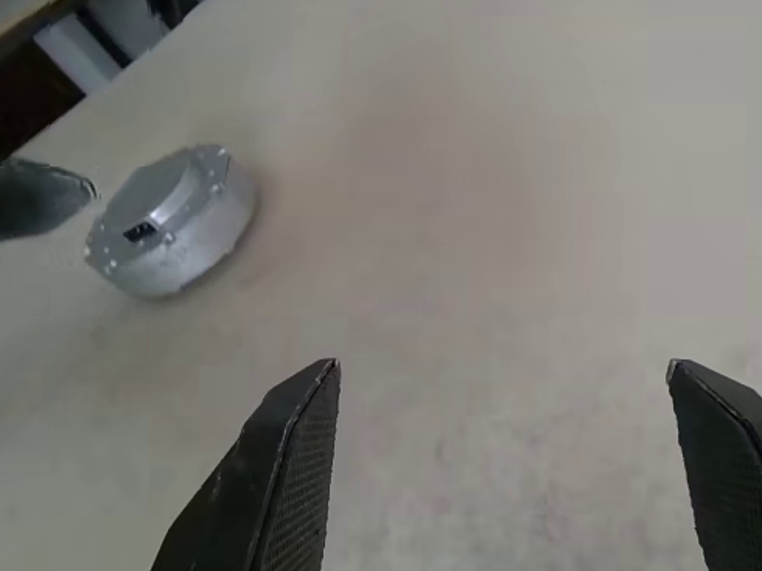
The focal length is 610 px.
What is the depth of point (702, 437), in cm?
9.1
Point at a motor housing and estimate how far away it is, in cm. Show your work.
Location: (168, 221)
Edges: (112, 281), (234, 159)
Apparent size = √((234 − 112)² + (281 − 159)²) = 173 px
Physical size ≈ 8.4 cm
Distance from the camera = focal length × physical size / apparent size = 610 × 8.4 / 173 = 29.6 cm
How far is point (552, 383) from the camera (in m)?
0.19
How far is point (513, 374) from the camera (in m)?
0.20
